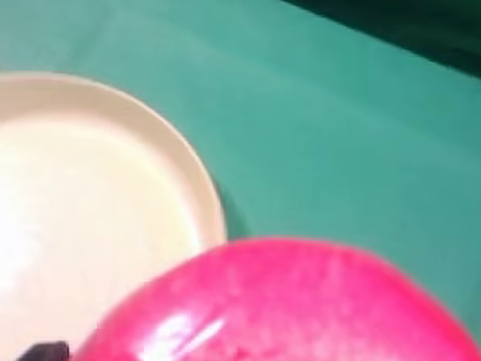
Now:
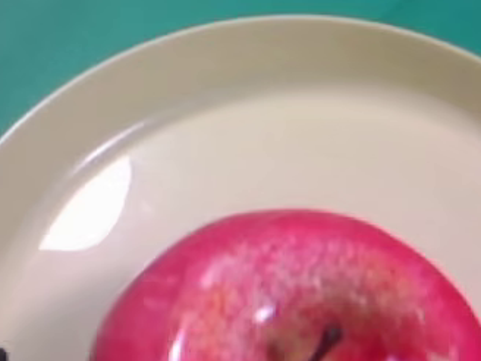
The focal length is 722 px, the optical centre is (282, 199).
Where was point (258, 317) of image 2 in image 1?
moved
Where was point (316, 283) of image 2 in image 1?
moved
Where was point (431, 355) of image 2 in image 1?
moved
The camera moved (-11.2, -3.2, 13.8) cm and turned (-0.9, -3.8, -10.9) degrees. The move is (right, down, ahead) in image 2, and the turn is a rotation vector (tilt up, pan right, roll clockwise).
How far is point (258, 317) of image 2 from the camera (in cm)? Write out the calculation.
Match in image 1: it moved, so can't triangulate
Depth ≈ 11.1 cm
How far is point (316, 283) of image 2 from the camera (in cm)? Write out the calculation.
Match in image 1: it moved, so can't triangulate
Depth ≈ 11.4 cm
